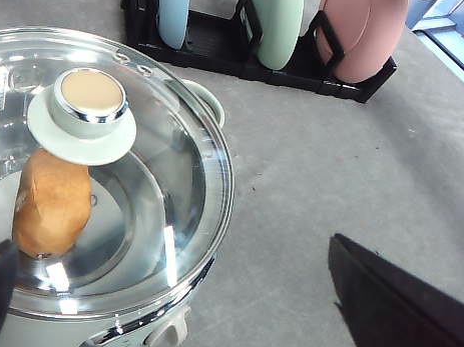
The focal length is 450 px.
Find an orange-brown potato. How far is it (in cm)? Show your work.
Pixel: (52, 210)
Edges: (16, 198), (89, 213)
Size in the image = √((89 - 16)² + (213 - 198)²) = 75 px
Actual size ≈ 5.7 cm
Distance = focal length × actual size / size in the image = 450 × 5.7 / 75 = 34.2 cm
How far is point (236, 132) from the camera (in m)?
0.605
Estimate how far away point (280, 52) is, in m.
0.646
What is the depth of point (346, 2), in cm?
67.5
